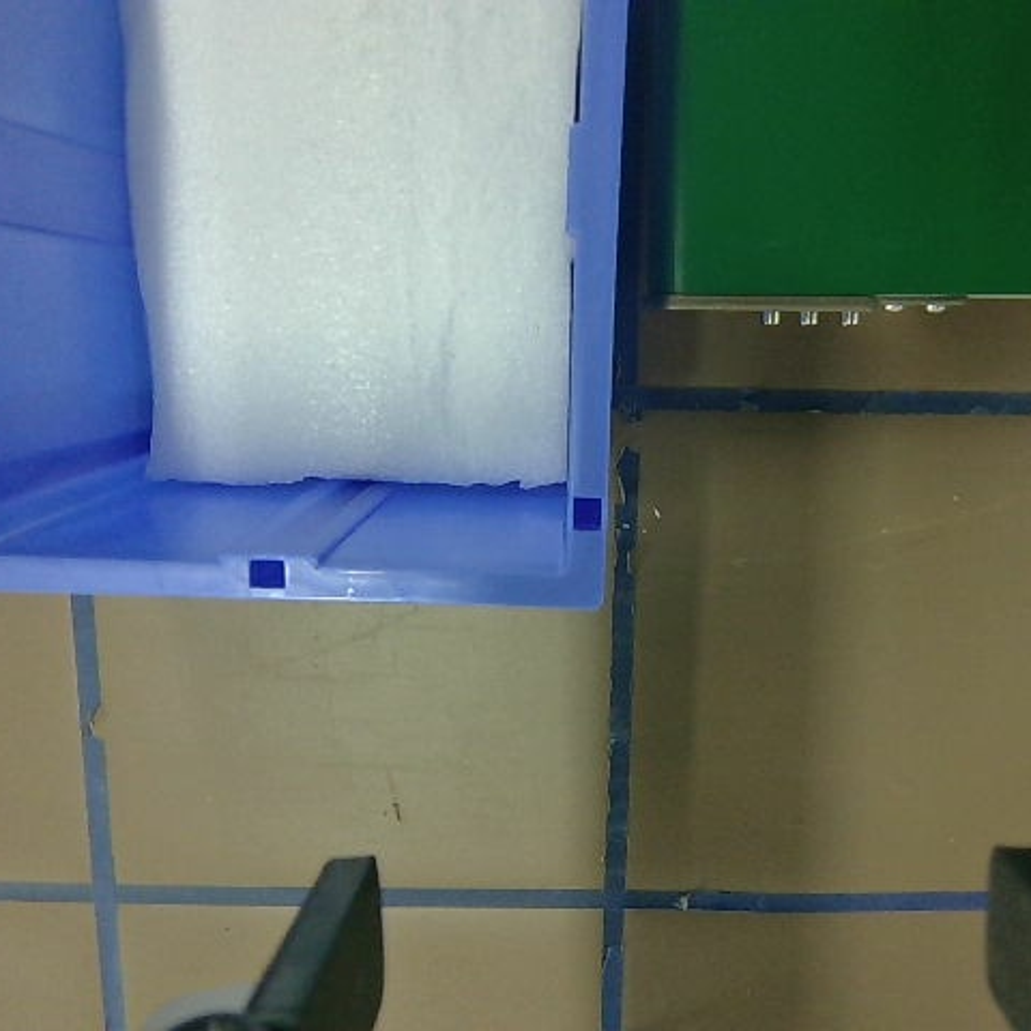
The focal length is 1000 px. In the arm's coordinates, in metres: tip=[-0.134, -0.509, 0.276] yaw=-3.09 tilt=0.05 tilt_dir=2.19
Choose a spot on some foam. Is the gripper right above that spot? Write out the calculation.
Foam: at (351, 162)
Going straight down, the gripper lands at: (614, 551)
Error right in the image ≈ -0.099 m
Error up in the image ≈ 0.159 m
Image right, in the arm's axes = (cos(yaw), sin(yaw)) = (cos(-3.09), sin(-3.09)) = (-0.999, -0.052)
Image up, in the arm's axes = (-sin(yaw), cos(yaw)) = (0.052, -0.999)
Move = error right · image right + error up · image up = -0.099 · (-0.999, -0.052) + 0.159 · (0.052, -0.999) = (0.107, -0.154) m
Goal = tip + move = (-0.134, -0.509) + (0.107, -0.154) = (-0.027, -0.663) m
Distance to move = √(0.107² + (-0.154)²) = 0.188 m
Lined up (within 0.02 m)? 0.188 ≥ 0.02, so no
